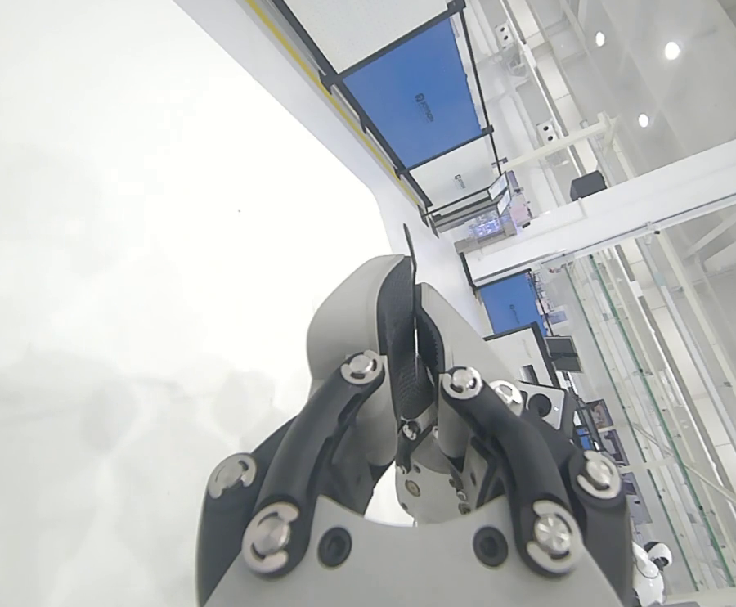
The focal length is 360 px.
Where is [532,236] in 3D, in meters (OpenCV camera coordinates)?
(1.698, -0.688, 3.454)

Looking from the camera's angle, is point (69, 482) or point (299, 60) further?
point (299, 60)

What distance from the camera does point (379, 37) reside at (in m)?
1.737

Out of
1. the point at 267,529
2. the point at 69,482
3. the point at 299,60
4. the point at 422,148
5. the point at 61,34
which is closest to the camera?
the point at 267,529

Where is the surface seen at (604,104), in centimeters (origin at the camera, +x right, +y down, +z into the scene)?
(289.4, -242.8, 388.2)

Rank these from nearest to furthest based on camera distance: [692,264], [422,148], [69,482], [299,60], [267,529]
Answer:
[267,529] → [69,482] → [299,60] → [422,148] → [692,264]

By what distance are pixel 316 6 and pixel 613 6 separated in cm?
386.7

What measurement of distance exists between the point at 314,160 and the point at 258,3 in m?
1.619

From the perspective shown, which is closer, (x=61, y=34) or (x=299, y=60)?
(x=61, y=34)

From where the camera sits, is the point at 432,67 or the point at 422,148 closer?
the point at 432,67

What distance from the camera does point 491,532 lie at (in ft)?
0.214

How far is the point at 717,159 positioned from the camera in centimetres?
246.1

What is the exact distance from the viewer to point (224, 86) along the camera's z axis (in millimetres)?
384

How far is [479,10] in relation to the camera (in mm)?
4070

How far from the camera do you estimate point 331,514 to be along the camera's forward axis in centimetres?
7.1

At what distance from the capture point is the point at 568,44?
401.3cm

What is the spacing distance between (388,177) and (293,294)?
8.342 ft

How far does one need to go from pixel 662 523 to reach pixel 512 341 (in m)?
4.931

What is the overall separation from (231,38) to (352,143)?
0.975 m

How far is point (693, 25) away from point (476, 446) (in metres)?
4.533

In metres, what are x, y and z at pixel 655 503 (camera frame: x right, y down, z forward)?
(3.488, 2.374, 4.242)

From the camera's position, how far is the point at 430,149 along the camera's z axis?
99.96 inches

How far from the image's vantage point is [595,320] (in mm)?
4450
